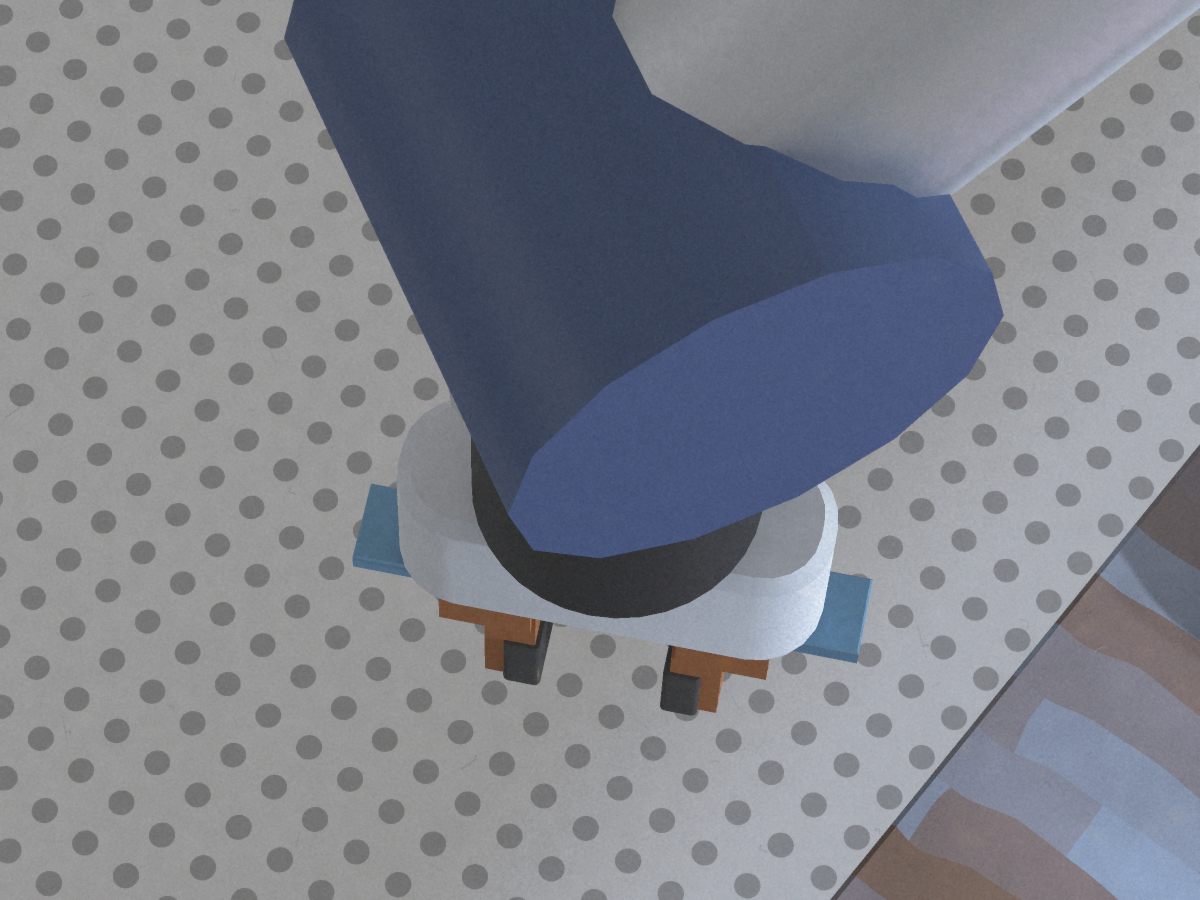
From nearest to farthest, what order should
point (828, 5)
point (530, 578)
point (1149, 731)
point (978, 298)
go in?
point (828, 5) → point (978, 298) → point (530, 578) → point (1149, 731)

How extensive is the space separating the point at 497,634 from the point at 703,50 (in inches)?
11.02

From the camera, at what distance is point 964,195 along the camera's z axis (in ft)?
7.84

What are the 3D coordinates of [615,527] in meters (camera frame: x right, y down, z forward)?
(0.003, 0.015, 0.770)

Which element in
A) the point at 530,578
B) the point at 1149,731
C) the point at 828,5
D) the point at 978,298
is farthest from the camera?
the point at 1149,731

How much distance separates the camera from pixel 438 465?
35.37 inches

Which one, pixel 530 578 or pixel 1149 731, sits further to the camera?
pixel 1149 731

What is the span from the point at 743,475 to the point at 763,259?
79 millimetres

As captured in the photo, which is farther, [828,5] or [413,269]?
[413,269]

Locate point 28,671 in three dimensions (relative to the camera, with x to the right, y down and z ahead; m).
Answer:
(-0.329, 0.128, 2.264)

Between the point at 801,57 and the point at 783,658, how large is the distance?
1577mm

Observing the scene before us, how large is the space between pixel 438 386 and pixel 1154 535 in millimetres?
1055

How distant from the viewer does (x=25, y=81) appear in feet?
7.94

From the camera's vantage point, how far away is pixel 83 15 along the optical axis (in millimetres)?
2439

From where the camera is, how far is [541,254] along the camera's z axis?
2.354 ft

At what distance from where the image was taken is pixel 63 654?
2268 mm

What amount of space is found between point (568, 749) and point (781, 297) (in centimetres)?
155.5

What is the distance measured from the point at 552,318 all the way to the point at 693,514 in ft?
0.26

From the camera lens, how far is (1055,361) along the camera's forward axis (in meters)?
2.35

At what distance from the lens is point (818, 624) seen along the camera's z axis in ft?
3.05

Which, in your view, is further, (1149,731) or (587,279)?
(1149,731)

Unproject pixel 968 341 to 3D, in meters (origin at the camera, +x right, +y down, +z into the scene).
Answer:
(0.072, -0.021, 0.763)

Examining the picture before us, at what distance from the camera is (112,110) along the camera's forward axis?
2.41 m
